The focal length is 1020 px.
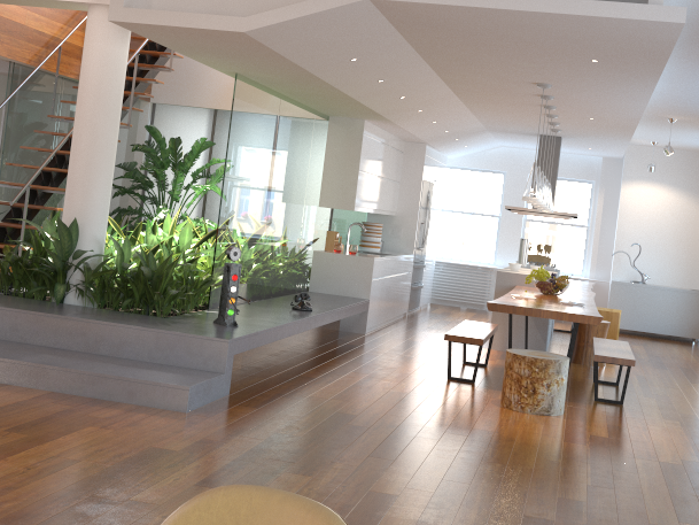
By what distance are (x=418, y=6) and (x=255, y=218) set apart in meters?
3.50

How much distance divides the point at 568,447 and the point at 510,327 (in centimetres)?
199

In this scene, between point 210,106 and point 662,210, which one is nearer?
point 210,106

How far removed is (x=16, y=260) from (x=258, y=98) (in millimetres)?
2392

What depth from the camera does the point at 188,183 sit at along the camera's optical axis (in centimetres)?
1198

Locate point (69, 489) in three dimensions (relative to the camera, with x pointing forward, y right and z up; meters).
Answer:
(4.35, -1.16, -0.94)

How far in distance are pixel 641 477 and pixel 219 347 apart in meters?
2.72

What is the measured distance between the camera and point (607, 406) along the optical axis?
7.97 meters

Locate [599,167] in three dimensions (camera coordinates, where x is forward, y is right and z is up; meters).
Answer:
(15.20, 3.79, 1.44)

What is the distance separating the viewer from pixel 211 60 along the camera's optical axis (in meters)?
7.50

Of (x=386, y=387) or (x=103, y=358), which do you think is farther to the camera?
(x=386, y=387)

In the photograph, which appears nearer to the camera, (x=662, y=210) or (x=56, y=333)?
(x=56, y=333)

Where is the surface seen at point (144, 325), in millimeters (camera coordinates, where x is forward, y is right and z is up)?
(6847, -1354, -412)

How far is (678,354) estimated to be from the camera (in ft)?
40.7

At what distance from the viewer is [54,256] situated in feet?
24.1

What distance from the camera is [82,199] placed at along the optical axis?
754 centimetres

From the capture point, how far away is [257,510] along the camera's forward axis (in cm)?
198

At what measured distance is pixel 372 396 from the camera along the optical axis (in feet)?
23.8

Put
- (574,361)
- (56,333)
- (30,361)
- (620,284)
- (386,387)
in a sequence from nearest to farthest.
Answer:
(30,361) → (56,333) → (386,387) → (574,361) → (620,284)

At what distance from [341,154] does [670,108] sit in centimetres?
347

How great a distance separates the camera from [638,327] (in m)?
14.2

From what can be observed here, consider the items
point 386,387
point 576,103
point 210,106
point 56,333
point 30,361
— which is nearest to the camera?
point 30,361

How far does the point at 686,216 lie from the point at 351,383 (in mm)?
8401
